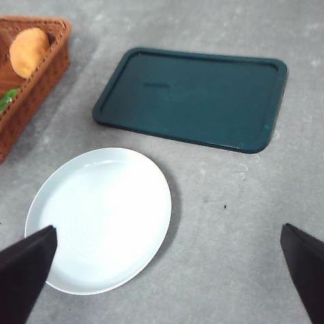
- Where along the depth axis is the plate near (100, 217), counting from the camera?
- Roughly 38.5 centimetres
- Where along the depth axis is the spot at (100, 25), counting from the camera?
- Roughly 59.9 centimetres
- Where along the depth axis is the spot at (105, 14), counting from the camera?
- Roughly 61.6 centimetres
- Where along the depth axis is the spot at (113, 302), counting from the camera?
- Roughly 33.3 centimetres
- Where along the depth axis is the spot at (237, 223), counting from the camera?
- Roughly 34.7 centimetres
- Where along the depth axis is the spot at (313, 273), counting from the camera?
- Roughly 9.8 centimetres
